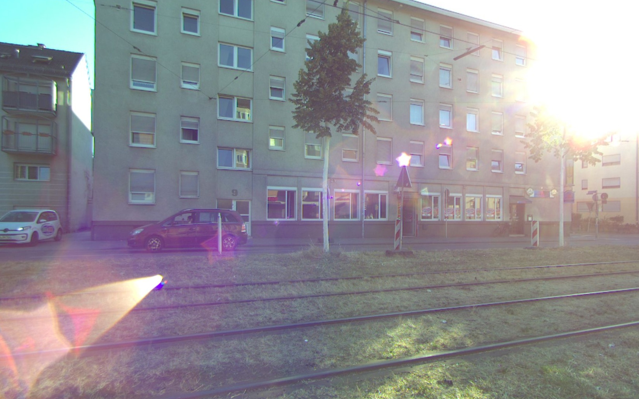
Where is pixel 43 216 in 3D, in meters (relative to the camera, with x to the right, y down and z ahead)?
(-11.86, 0.71, 15.86)

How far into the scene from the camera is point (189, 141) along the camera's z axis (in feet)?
63.8

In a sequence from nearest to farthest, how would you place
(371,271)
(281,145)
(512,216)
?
(371,271) → (281,145) → (512,216)

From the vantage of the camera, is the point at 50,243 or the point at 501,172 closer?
the point at 50,243

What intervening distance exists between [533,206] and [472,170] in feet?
22.9

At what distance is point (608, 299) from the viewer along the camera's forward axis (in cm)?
674

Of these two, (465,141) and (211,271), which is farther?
(465,141)

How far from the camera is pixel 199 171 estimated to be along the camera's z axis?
19.6m

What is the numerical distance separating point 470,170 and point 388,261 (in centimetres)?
1984

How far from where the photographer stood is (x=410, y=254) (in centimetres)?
1190

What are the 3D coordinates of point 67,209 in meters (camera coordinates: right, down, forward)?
(-19.91, 0.76, 29.29)

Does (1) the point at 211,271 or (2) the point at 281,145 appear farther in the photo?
(2) the point at 281,145

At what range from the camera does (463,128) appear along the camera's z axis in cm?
2794

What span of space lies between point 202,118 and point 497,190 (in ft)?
72.3

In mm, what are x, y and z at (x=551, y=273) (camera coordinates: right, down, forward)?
(5457, 1676, 9252)

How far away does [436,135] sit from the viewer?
26786 mm

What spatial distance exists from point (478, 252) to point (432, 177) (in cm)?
1373

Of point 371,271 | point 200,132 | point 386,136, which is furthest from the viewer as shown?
point 386,136

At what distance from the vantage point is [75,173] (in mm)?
31732

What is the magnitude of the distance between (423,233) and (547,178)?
13.4 meters

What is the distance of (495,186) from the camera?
29.4 metres

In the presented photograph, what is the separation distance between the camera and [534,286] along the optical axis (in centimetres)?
771

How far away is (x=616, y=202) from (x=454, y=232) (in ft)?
113
